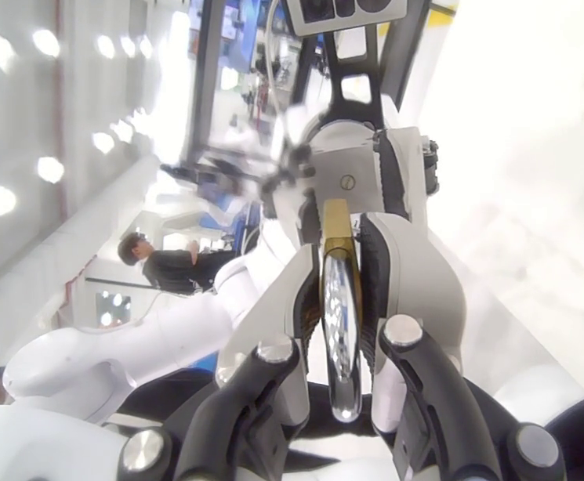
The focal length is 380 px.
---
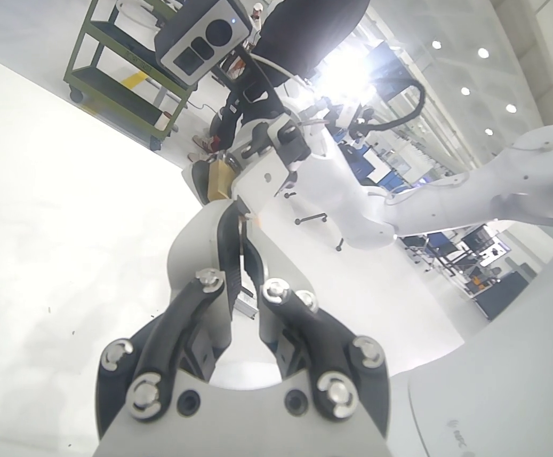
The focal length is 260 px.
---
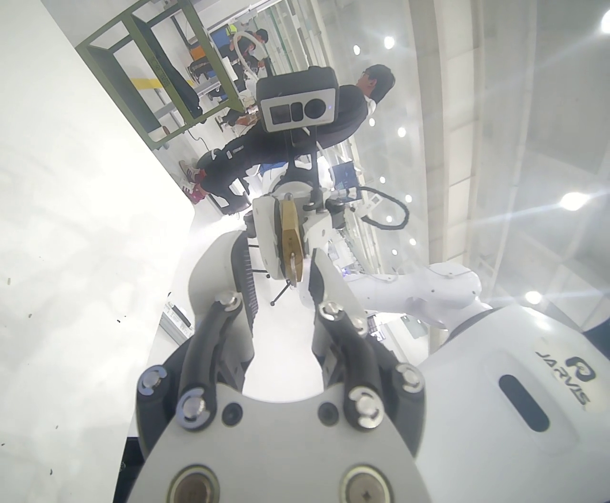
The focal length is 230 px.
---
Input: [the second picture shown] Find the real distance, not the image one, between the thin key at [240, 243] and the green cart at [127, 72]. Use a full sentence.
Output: The distance separating the thin key at [240, 243] and the green cart at [127, 72] is roughly 282 centimetres.
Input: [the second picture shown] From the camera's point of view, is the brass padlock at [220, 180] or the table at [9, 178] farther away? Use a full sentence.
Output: Comparing how far the table at [9, 178] and the brass padlock at [220, 180] are from the camera, the farther is the table.
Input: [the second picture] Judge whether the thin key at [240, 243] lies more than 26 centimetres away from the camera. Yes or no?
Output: no
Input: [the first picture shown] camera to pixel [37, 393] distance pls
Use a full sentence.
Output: Along the camera's viewing axis, pixel [37, 393] is 45 centimetres out.
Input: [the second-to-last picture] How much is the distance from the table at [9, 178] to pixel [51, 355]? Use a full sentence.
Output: The actual distance between the table at [9, 178] and pixel [51, 355] is close to 24 centimetres.
